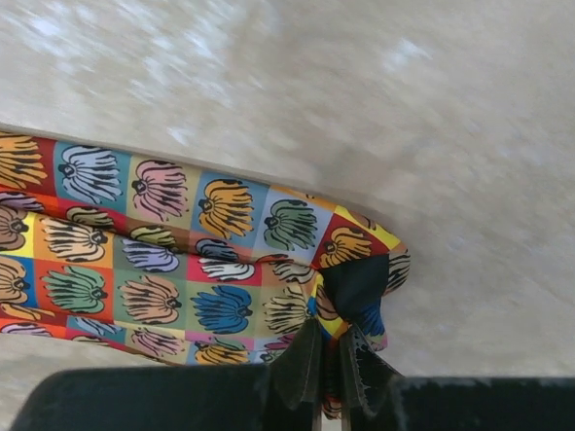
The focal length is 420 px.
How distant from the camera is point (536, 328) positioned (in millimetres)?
151

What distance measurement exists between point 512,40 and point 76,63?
0.409ft

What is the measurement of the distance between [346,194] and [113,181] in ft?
0.238

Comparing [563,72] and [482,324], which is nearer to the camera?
[563,72]

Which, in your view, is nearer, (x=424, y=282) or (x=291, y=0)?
(x=291, y=0)

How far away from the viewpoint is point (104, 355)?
0.168m

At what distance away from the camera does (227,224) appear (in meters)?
0.139

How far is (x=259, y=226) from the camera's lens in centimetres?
13.8

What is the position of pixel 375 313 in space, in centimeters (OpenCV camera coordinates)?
(2.9, 3.3, 13.8)

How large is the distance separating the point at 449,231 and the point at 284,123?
0.215 feet

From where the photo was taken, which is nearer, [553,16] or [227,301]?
[553,16]

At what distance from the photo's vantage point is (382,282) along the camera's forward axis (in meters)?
0.135

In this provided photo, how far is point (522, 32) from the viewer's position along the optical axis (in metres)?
0.113

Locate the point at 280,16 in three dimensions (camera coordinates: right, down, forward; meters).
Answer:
(-0.002, -0.055, 0.117)

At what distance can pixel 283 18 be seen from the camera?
4.62 inches

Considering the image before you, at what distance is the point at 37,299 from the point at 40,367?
39 millimetres

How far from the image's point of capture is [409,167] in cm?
13.1

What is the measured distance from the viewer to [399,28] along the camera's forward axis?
11.6cm

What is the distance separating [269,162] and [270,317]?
53 mm

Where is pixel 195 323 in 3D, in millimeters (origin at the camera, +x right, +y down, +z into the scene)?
(-32, 38, 152)

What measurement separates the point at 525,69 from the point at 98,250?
0.143 m
